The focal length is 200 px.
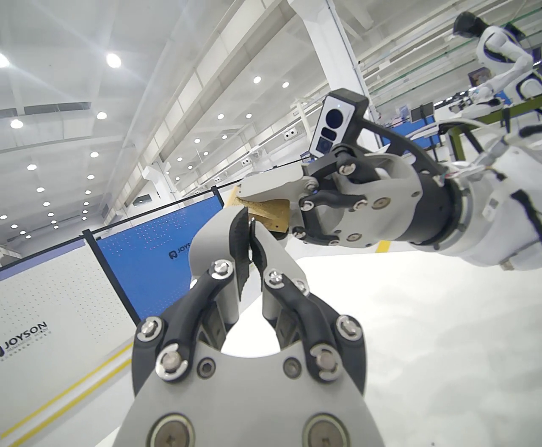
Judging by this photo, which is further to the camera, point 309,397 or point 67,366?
point 67,366

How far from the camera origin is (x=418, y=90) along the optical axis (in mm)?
4726

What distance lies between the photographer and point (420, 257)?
0.430 m

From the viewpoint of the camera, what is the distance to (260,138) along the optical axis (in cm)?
657.4

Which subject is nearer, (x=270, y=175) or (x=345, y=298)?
(x=270, y=175)

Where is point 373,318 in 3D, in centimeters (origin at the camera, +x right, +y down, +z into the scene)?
(20.4, 16.2, 34.3)

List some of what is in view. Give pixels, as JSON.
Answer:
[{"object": "key", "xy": [252, 224]}]

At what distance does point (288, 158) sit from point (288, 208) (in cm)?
657.9

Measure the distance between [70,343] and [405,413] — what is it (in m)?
2.449

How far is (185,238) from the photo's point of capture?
84.69 inches

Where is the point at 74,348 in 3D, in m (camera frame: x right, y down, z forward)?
(-1.614, 1.086, 1.657)

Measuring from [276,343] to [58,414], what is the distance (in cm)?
226.9

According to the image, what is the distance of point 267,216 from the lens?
153 millimetres

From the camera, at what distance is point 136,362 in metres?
0.067

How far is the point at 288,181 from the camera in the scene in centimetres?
14.7

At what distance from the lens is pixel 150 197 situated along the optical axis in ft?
22.780

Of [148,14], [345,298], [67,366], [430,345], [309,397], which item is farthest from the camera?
[148,14]
